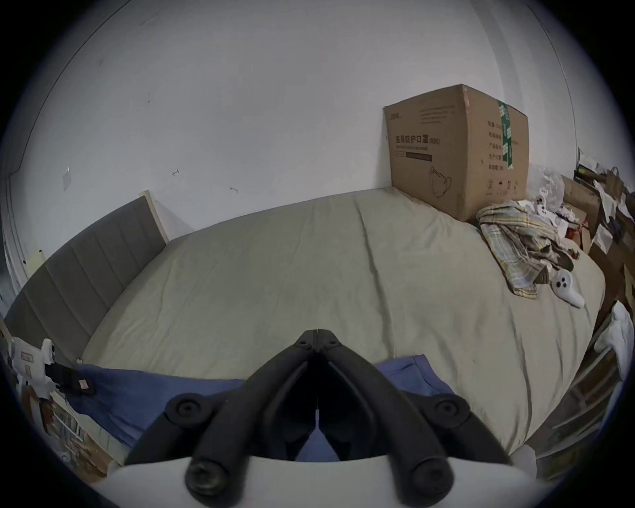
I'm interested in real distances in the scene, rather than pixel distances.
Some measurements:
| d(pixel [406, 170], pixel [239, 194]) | 92cm |
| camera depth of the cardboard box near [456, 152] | 48cm |
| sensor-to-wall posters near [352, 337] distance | Not in frame |
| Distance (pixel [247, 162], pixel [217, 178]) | 20cm |
